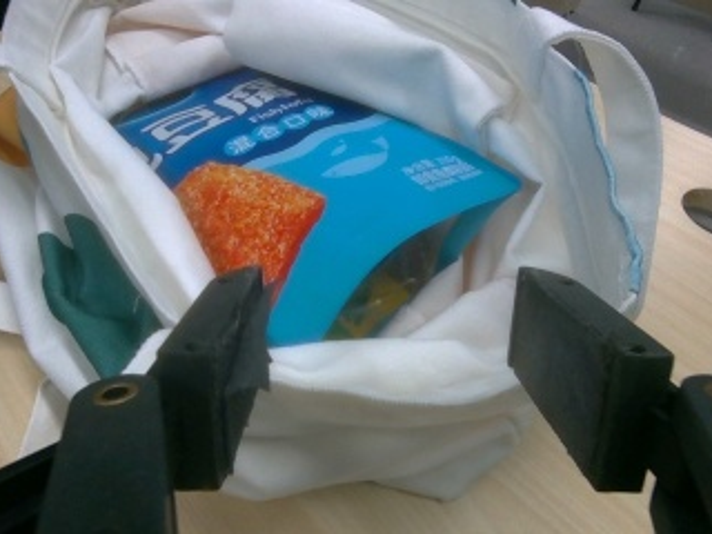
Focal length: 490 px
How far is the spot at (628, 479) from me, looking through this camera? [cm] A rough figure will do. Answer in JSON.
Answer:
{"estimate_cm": 7}
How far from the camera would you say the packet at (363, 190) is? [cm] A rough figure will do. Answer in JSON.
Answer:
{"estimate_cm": 19}
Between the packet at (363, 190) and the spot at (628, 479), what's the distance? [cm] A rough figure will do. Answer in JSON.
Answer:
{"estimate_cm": 14}
